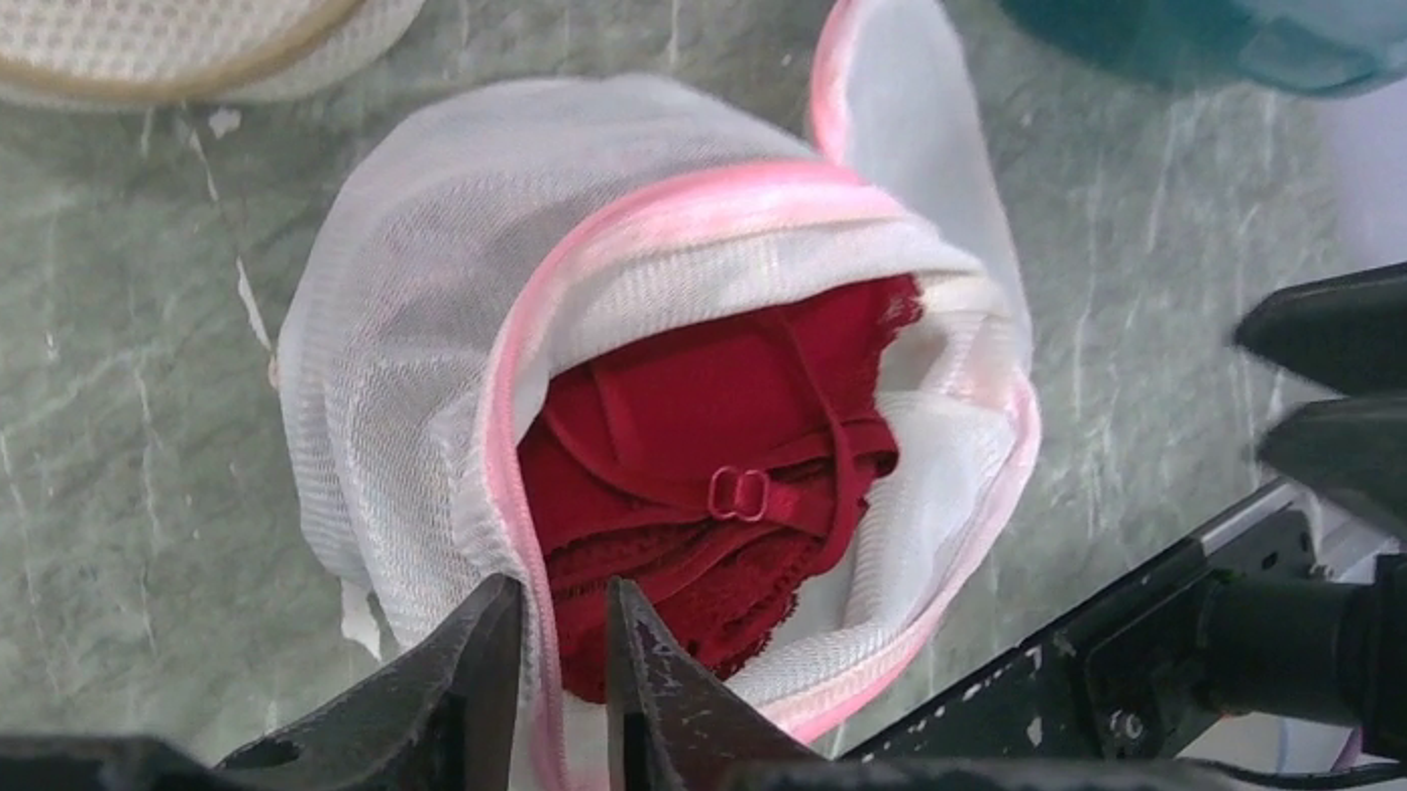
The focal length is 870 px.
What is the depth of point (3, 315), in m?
0.21
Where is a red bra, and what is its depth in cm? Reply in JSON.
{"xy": [693, 465], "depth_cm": 18.4}
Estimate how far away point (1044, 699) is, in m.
0.37
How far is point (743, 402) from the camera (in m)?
0.19
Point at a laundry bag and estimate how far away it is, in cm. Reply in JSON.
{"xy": [412, 303], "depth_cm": 17.0}
